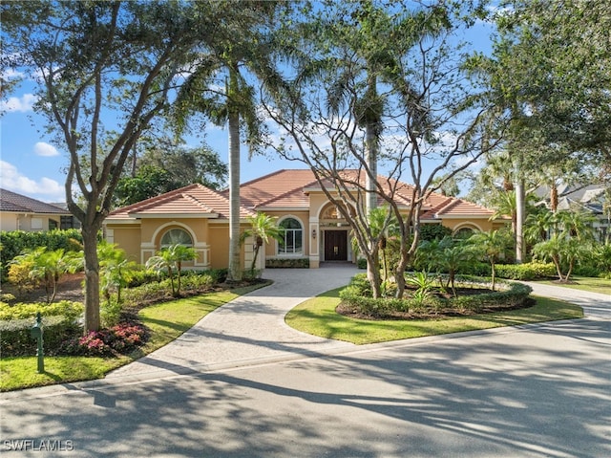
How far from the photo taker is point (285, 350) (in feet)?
28.5

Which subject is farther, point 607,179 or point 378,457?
point 607,179

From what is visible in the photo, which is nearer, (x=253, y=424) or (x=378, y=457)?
(x=378, y=457)

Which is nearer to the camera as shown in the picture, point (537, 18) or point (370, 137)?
point (537, 18)

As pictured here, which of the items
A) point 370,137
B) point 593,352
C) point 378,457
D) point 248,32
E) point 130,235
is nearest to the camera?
point 378,457

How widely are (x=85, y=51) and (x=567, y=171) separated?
23.2 m

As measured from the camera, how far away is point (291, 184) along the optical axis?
30719mm

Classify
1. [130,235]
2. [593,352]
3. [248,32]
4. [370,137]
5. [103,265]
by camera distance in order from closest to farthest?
[593,352] → [248,32] → [103,265] → [370,137] → [130,235]

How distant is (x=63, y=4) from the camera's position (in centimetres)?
799

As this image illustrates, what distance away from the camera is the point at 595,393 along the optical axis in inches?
244

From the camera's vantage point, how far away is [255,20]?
992cm

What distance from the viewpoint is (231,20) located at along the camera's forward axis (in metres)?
9.36

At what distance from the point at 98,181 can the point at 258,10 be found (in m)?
5.93

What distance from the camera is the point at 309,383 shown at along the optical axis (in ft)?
22.1

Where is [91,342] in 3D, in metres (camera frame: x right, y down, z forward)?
(-4.75, 2.52, 8.26)

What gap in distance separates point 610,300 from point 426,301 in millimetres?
8449

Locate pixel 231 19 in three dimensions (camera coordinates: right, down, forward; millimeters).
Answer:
(-1849, -5225, 9320)

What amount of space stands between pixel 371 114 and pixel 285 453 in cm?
1165

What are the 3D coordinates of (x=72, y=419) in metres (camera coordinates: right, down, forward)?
(-3.42, 2.79, 5.47)

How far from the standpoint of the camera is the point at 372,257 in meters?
12.8

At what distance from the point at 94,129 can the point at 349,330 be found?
27.0 feet

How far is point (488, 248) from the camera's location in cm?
1393

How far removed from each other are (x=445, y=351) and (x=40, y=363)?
27.5 ft
